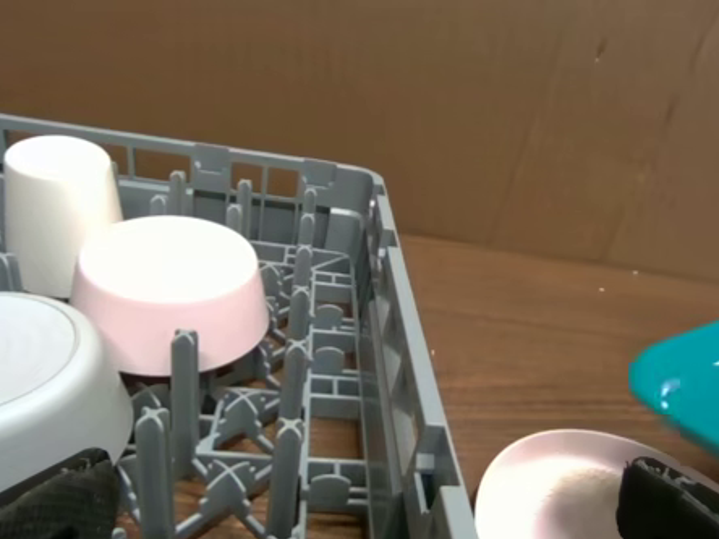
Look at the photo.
Prompt: need to line the fingers up with the white cup at column 62, row 188, which way, left or right? Tell me briefly.
Response: Pretty sure it's left.

Prompt: Along the gripper's pointing direction, how far is the fingertip plane from the white cup at column 62, row 188 in centimeters? A rough figure will do. Tell me briefly.
Response: Around 23cm to go.

